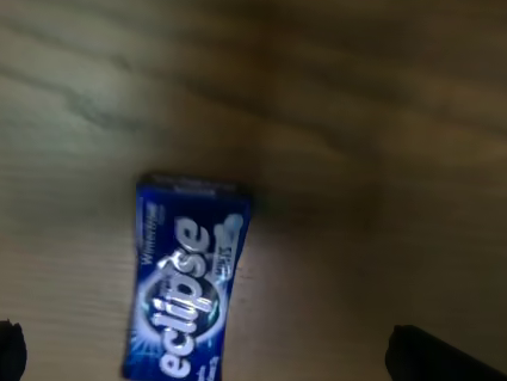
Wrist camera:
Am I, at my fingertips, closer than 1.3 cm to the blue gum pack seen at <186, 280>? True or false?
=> false
